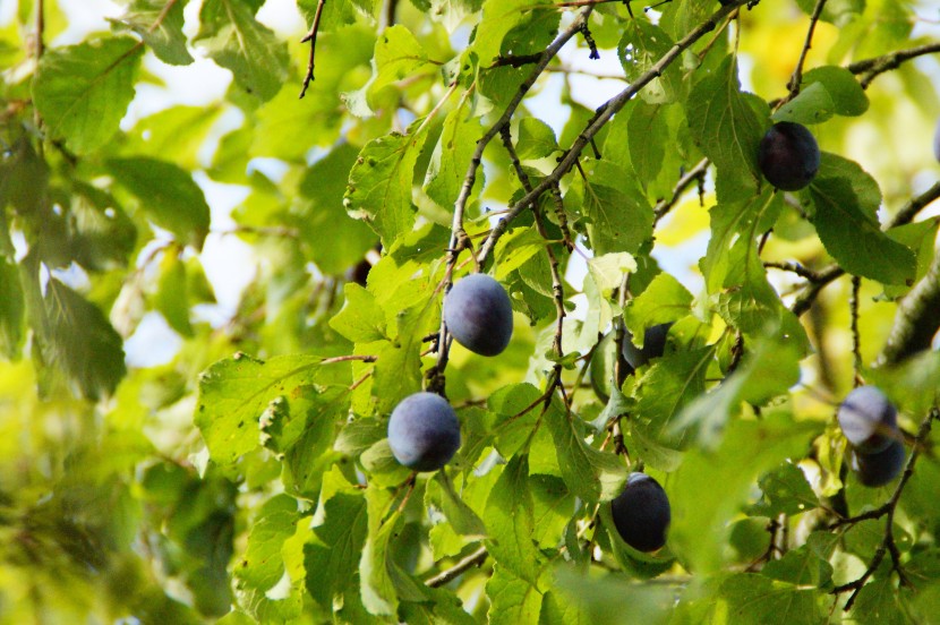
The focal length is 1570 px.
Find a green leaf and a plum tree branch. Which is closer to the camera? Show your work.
Green leaf: pixel (727, 482), depth ≈ 52.8 cm
Plum tree branch: pixel (473, 167), depth ≈ 67.4 cm
Depths: 52.8 < 67.4
Closer: green leaf
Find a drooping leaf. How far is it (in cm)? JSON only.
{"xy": [726, 126], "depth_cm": 74.0}
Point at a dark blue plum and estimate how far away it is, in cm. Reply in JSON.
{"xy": [479, 315], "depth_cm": 62.1}
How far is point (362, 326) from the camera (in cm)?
67.4
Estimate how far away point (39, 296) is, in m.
0.968
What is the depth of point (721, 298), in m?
0.740
